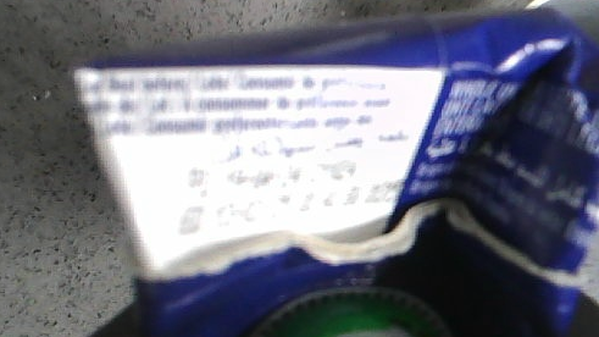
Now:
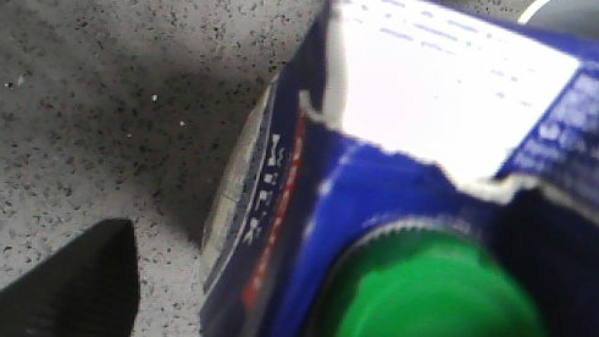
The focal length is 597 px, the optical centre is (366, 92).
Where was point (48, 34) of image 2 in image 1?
[72, 51]
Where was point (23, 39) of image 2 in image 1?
[50, 56]
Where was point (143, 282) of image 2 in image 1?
hidden
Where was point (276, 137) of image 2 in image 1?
moved
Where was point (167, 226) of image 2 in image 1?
hidden
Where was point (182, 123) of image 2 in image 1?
hidden
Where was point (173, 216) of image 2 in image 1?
hidden
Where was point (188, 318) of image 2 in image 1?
hidden
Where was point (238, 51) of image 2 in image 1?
hidden
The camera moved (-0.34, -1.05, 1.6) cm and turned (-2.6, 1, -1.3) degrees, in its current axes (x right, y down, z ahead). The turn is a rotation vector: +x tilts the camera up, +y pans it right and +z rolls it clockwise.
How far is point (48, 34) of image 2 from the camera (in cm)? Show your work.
In image 1: (72, 51)
Lens distortion: small
With the camera's turn undone = (72, 51) rotated by (2.6, -1, 1.3) degrees = (59, 16)
Disparity in y = 16 - 34 = -18 px
Pixels from centre = 16 - 92 = -76 px
Depth = (focal length * move down - pixels from centre * move ahead) / disparity = (597 * (-1.05) - (-76) * 1.6) / (-18) = (-626.85 - (-121.6)) / (-18) = -505.25 / (-18) = 28.1 cm
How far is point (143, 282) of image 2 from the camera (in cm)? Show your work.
In image 1: hidden, so can't triangulate
Depth by eye ≈ 26.8 cm
